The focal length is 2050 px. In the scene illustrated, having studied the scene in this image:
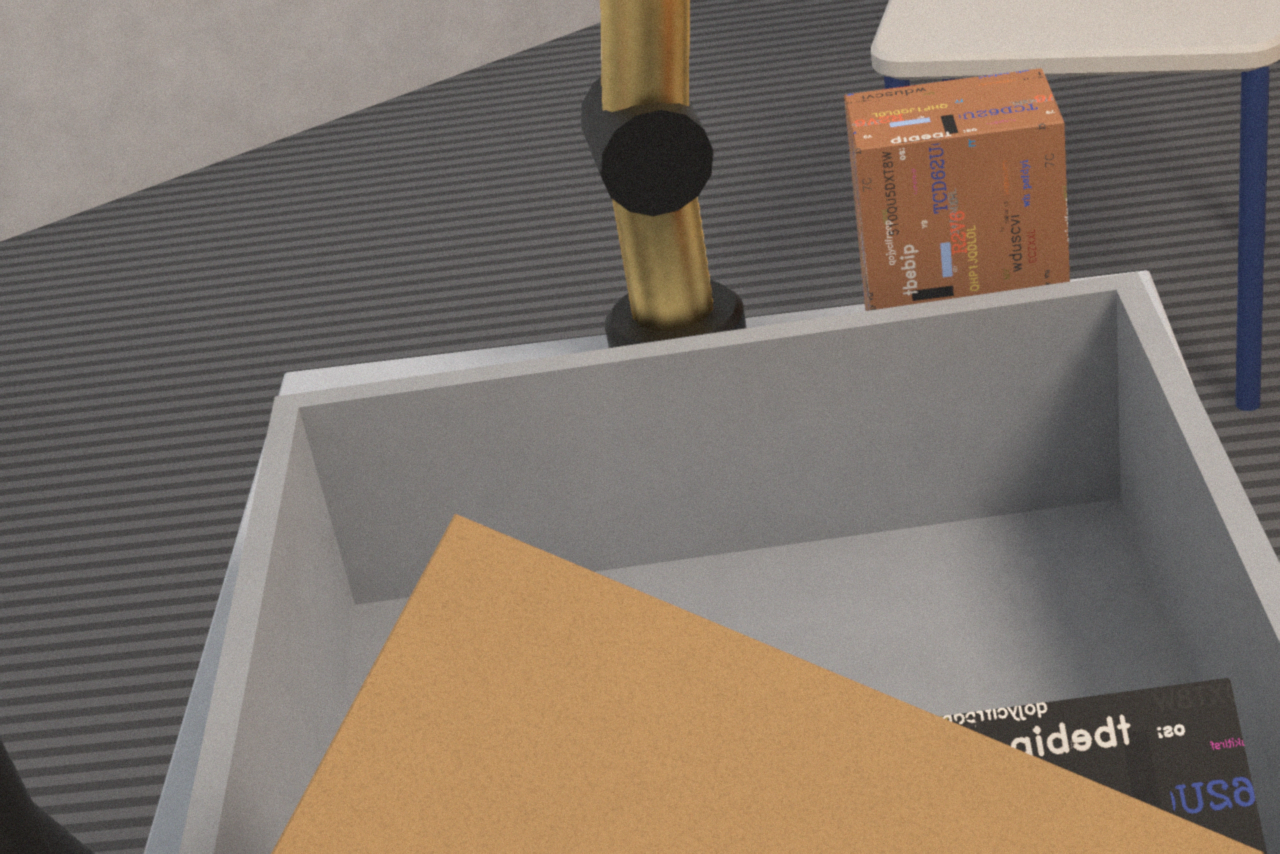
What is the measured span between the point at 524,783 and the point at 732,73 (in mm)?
2897

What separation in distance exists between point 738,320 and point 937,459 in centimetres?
18.8

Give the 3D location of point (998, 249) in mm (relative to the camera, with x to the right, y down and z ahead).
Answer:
(173, -86, 988)

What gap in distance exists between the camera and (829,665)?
916 millimetres

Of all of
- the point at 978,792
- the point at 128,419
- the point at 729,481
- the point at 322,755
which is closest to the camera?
the point at 978,792

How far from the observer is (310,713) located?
877 mm

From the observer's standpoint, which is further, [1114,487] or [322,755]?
[1114,487]

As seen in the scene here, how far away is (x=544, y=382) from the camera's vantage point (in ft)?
3.075

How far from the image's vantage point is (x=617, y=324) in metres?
1.127

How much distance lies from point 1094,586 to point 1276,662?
0.212 m

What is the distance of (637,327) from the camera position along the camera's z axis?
112.1cm

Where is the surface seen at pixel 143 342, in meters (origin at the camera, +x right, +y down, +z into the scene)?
(-0.704, -0.120, 2.905)

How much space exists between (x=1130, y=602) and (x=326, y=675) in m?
0.363

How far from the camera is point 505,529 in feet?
3.223

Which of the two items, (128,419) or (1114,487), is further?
(128,419)

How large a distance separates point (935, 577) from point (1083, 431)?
0.098 m

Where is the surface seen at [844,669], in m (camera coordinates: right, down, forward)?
(0.091, 0.108, 0.912)

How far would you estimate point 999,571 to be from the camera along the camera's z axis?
953 millimetres

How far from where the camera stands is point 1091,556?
95.2 centimetres

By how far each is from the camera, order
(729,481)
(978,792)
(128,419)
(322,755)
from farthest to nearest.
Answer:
1. (128,419)
2. (729,481)
3. (322,755)
4. (978,792)

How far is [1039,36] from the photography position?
7.289 feet

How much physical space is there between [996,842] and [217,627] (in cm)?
53.2
